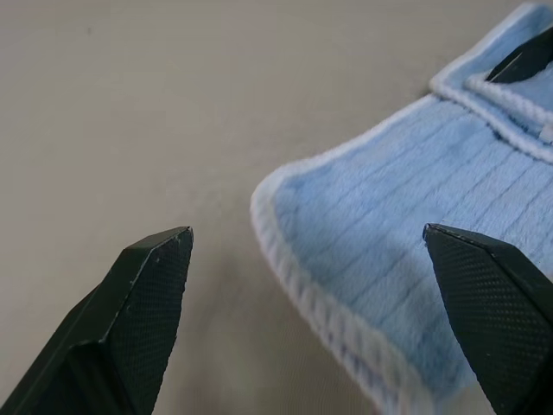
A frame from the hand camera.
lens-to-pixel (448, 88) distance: 19 cm
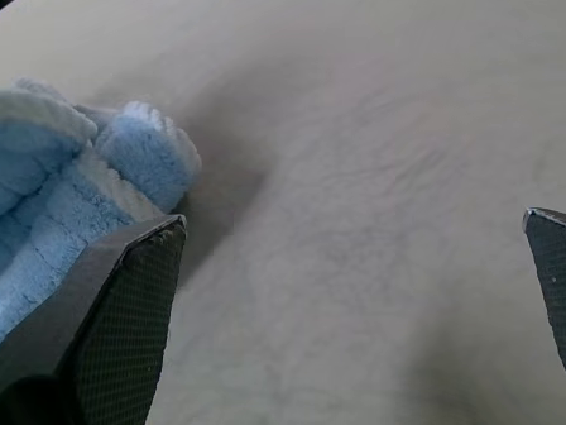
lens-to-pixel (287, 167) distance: 20 cm
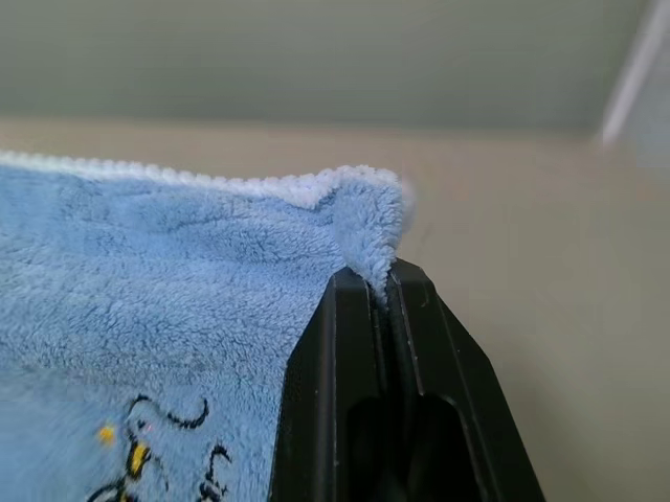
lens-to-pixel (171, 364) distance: 11 cm
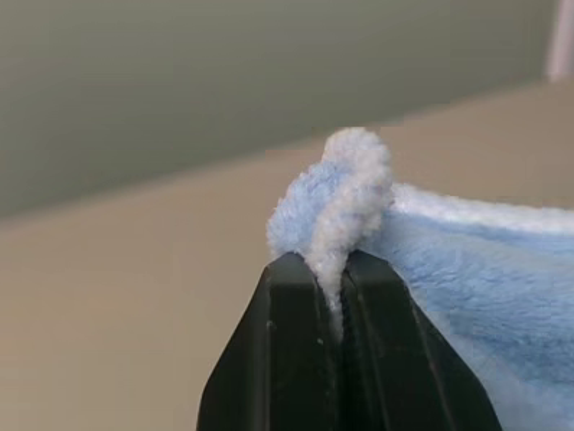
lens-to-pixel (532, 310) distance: 10 cm
